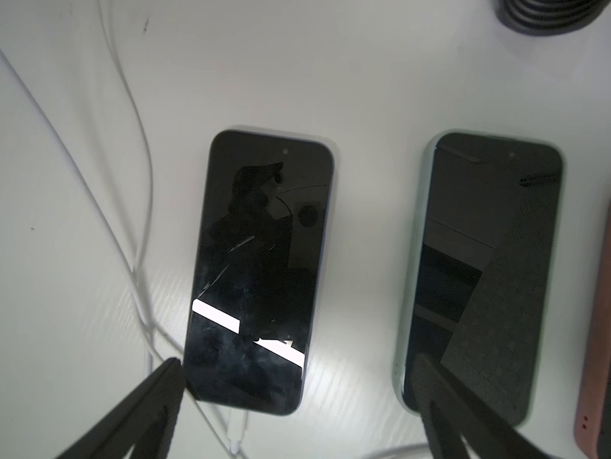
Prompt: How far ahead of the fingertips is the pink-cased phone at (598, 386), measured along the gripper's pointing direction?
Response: The pink-cased phone at (598, 386): 1.1 in.

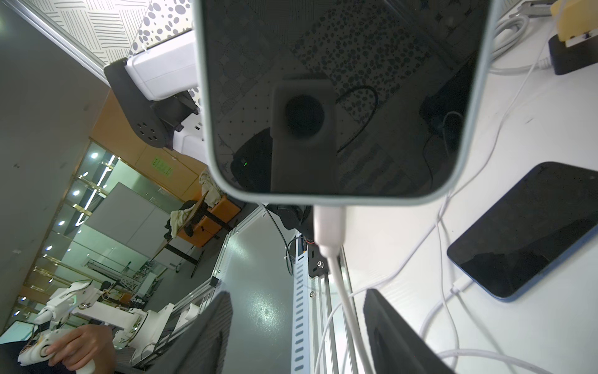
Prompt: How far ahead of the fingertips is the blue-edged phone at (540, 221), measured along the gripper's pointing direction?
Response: The blue-edged phone at (540, 221): 4.4 in.

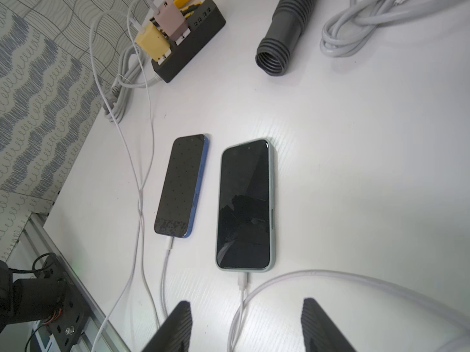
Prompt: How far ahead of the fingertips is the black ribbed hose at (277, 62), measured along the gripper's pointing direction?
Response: The black ribbed hose at (277, 62): 10.9 in.

